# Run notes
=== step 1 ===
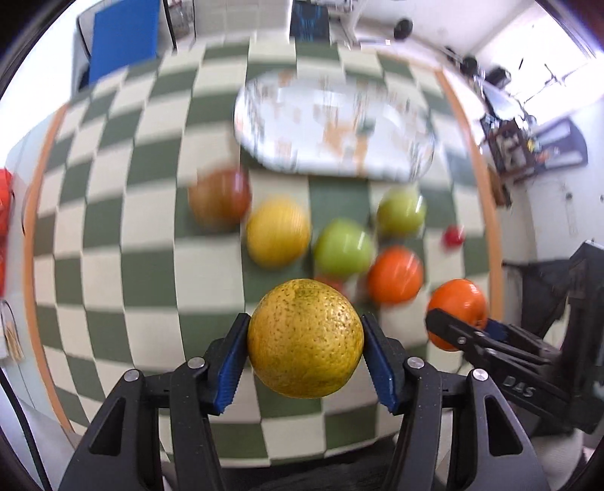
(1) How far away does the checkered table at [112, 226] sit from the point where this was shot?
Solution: 8.5 in
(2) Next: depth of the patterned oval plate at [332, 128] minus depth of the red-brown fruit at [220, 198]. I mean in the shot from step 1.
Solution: 2.9 in
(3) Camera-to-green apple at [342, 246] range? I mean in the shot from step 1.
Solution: 8.5 in
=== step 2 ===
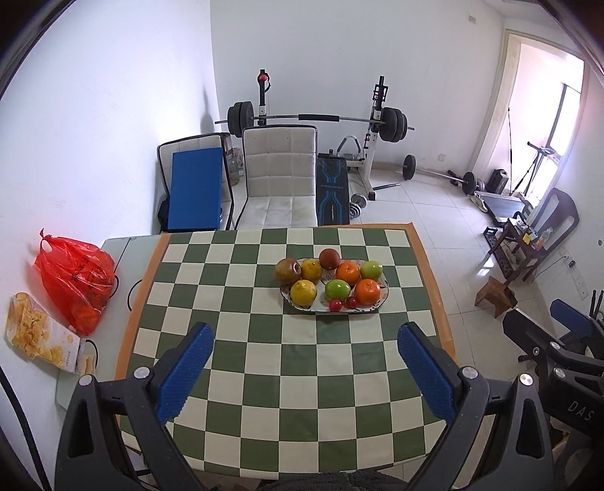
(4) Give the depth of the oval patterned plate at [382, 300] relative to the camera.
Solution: 21.4 in
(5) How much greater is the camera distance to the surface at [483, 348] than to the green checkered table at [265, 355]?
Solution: 25.2 in
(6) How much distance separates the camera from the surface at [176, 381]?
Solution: 2.8 in
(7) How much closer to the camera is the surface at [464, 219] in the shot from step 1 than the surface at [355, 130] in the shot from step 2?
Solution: 67.2 in
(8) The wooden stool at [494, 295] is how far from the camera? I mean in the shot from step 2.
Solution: 46.0 in
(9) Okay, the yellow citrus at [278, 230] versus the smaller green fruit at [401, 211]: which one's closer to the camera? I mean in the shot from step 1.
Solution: The yellow citrus
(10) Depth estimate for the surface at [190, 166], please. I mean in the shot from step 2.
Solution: 41.0 in
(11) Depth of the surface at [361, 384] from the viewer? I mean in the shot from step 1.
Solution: 10.2 in
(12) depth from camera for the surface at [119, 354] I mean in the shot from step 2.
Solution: 16.8 in
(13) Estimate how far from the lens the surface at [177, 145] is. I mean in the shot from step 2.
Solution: 40.4 in
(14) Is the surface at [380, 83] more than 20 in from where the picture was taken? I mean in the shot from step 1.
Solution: No
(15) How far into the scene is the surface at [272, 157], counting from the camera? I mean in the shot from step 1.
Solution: 9.2 in
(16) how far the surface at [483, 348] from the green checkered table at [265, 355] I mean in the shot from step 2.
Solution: 58.9 in
